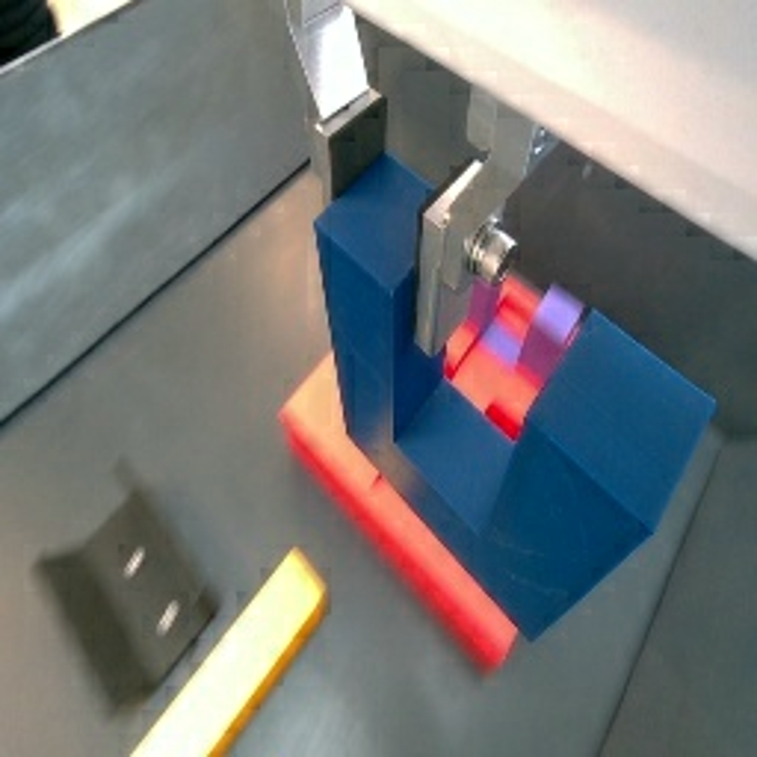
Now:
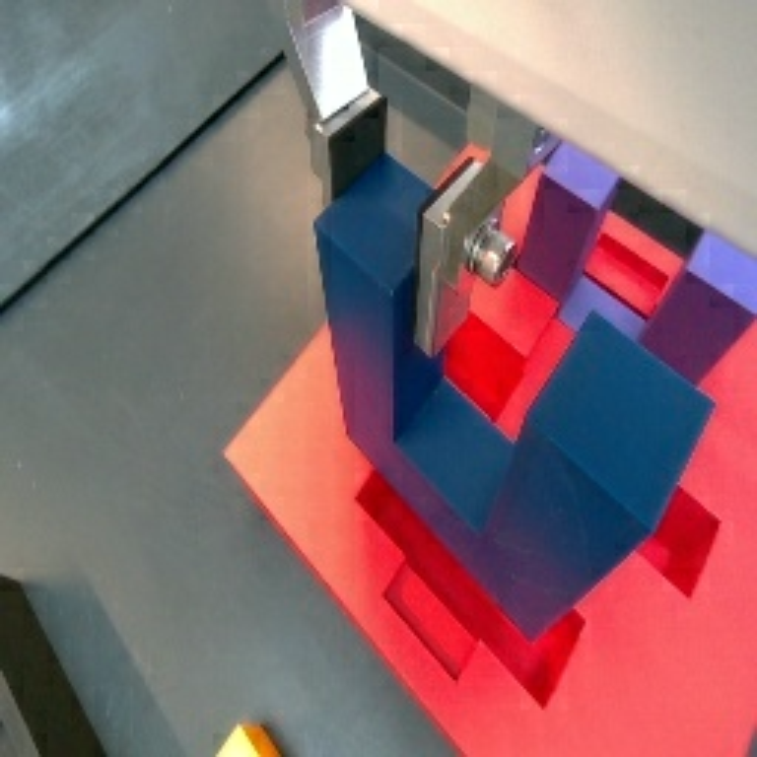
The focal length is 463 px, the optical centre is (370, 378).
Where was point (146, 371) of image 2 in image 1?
[220, 367]
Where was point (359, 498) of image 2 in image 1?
hidden
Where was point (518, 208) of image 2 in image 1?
hidden
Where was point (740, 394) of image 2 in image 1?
hidden
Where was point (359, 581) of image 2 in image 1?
[360, 474]
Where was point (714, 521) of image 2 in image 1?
hidden
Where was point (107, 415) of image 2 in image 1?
[195, 393]
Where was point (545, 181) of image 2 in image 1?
hidden
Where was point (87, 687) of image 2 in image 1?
[191, 549]
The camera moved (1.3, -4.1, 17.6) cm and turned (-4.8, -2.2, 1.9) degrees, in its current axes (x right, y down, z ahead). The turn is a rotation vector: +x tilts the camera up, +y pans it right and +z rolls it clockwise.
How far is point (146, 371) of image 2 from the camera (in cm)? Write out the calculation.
In image 1: (220, 367)
Lens distortion: small
Corrected for the turn = (220, 367) rotated by (4.8, 2.2, -1.9) degrees = (238, 333)
Parallax in x = 238 - 146 = 92 px
Pixels from centre = 238 - 370 = -132 px
Depth = (focal length * move right - pixels from centre * move ahead) / parallax = (463 * 1.3 - (-132) * 17.6) / 92 = (601.9 - (-2323.2)) / 92 = 2925.1 / 92 = 31.8 cm
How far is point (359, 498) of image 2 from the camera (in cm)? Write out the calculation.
In image 1: hidden, so can't triangulate
Depth: about 22.7 cm
